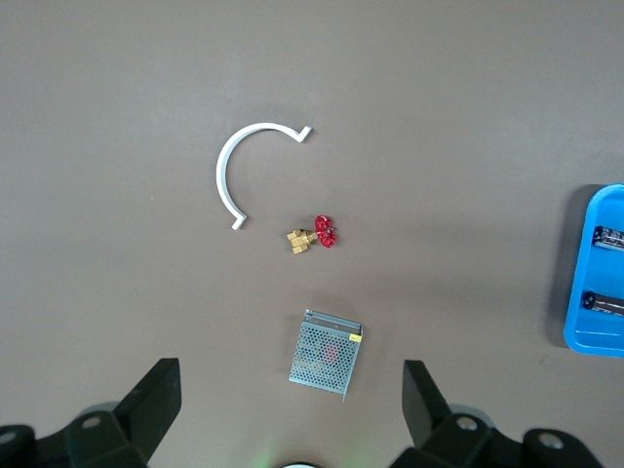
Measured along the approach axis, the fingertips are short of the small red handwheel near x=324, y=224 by 419 millimeters.
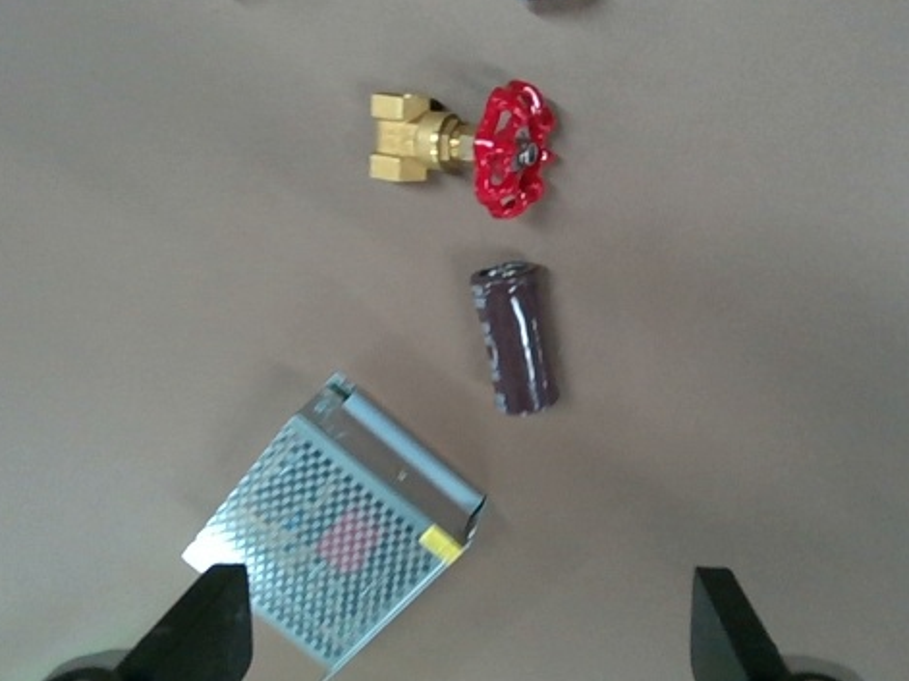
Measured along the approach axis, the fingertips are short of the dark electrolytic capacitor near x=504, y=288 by 152 millimeters.
